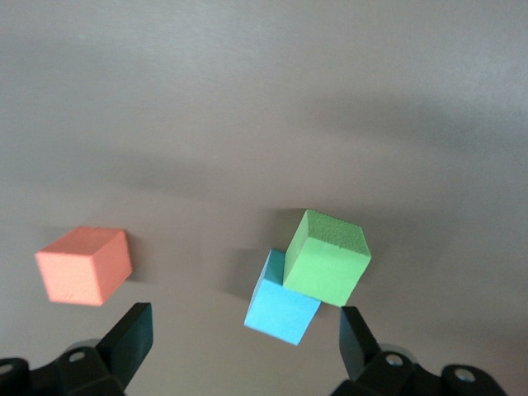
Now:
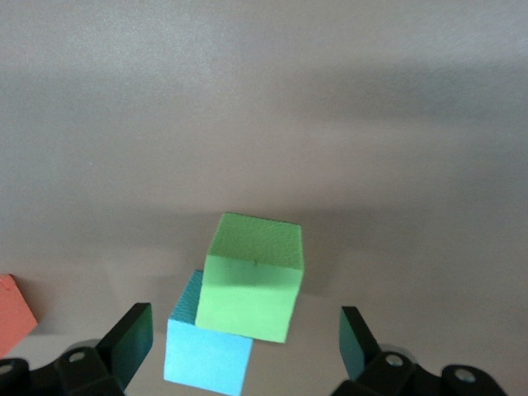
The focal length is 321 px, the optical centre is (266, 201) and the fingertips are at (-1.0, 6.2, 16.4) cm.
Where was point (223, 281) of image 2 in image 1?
[314, 257]
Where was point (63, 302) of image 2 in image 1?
[159, 257]
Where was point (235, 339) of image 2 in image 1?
[308, 300]
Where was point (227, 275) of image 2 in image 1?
[318, 253]
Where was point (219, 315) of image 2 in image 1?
[302, 281]
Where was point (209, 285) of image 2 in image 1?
[303, 258]
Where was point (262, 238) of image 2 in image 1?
[339, 232]
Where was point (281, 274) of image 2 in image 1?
[356, 257]
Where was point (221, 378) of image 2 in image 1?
[288, 328]
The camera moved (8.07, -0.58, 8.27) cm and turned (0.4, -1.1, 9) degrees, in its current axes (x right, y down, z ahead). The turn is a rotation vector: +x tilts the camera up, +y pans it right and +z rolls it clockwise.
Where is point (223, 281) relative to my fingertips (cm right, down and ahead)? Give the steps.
In image 1: (314, 257)
Lens distortion: small
With the camera's turn undone = (314, 257) rotated by (-0.4, 1.1, -9) degrees = (329, 251)
Disparity in x = 329 - 223 = 106 px
Pixels from centre = 329 - 266 = 63 px
Depth = (focal length * move right - pixels from centre * move ahead) / disparity = (321 * 8.07 - 63 * 8.27) / 106 = (2590.47 - 521.01) / 106 = 2069.46 / 106 = 19.5 cm
Right of the camera = (x - centre x) * depth / focal length = (223 - 266) * 19.5 / 321 = -2.6 cm
Down from the camera = (y - centre y) * depth / focal length = (281 - 201) * 19.5 / 321 = 4.9 cm
From the fingertips = (right, down, depth) - fingertips = (-2.6, 4.9, 19.5) - (-1.0, 6.2, 16.4) = (-1.6, -1.3, 3.1) cm
If I closed now, would that point be between the fingertips? no
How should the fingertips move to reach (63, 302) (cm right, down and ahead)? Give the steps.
In image 1: (159, 257)
Lens distortion: small
With the camera's turn undone = (159, 257) rotated by (-0.4, 1.1, -9) degrees = (176, 274)
Disparity in x = 176 - 63 = 113 px
Pixels from centre = 176 - 266 = -90 px
Depth = (focal length * move right - pixels from centre * move ahead) / disparity = (321 * 8.07 - (-90) * 8.27) / 113 = (2590.47 - (-744.3)) / 113 = 3334.77 / 113 = 29.5 cm
Right of the camera ≈ -18.9 cm
Down from the camera ≈ 9.4 cm
From the fingertips = (right, down, depth) - fingertips = (-18.9, 9.4, 29.5) - (-1.0, 6.2, 16.4) = (-17.9, 3.2, 13.1) cm
If I closed now, would that point be between the fingertips? no
